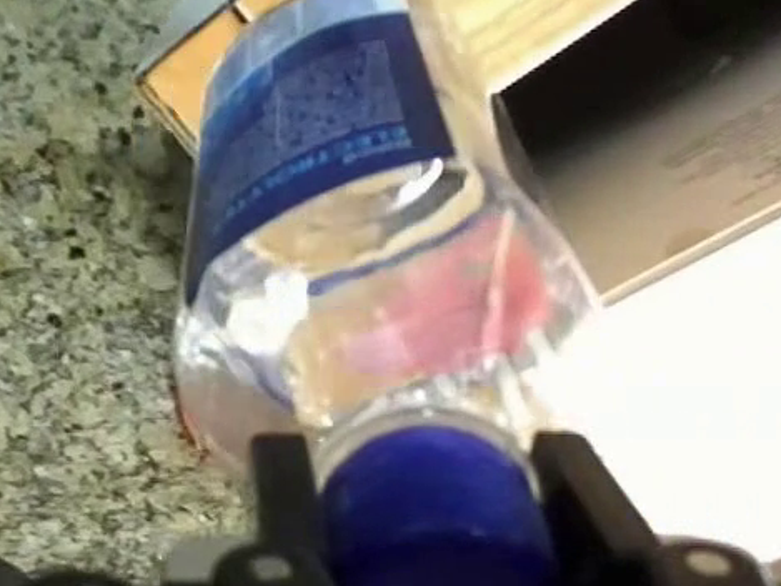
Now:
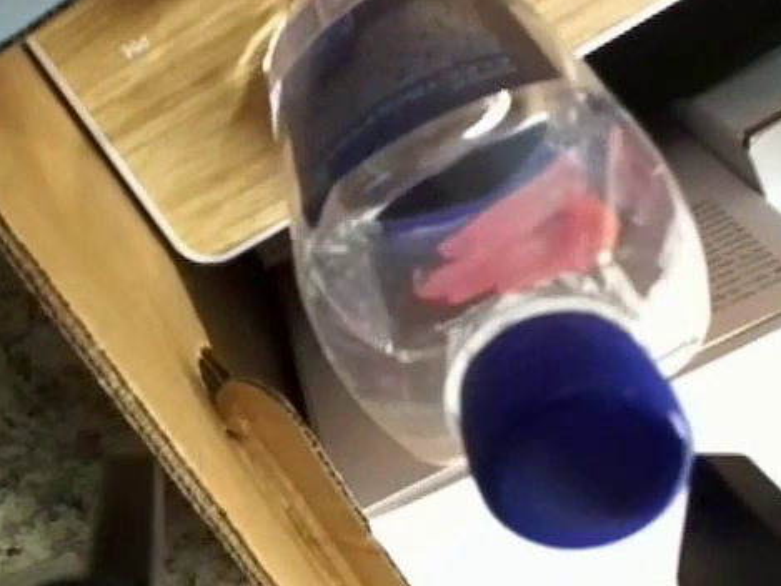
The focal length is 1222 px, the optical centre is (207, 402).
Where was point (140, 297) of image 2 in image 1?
hidden
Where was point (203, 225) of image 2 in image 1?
hidden
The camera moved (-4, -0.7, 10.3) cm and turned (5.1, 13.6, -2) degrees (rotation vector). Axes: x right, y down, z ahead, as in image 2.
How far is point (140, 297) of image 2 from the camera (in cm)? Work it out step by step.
In image 1: hidden, so can't triangulate
Depth: about 29.9 cm
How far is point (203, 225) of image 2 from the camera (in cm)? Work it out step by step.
In image 1: hidden, so can't triangulate
Depth: about 33.9 cm
